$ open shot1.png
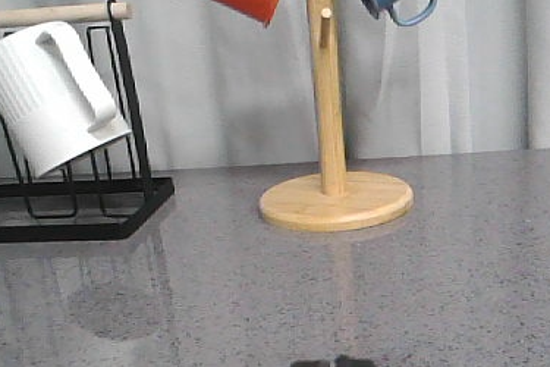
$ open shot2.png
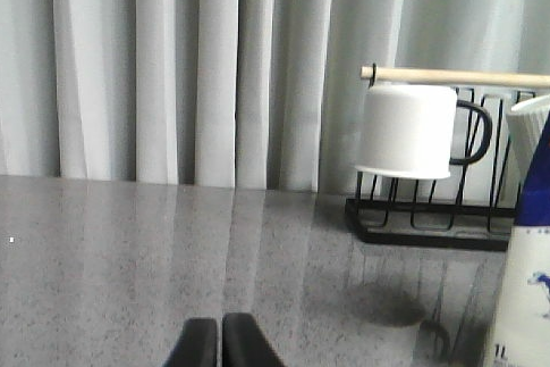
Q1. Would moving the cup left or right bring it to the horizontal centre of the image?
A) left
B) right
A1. A

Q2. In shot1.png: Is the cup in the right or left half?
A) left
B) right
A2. A

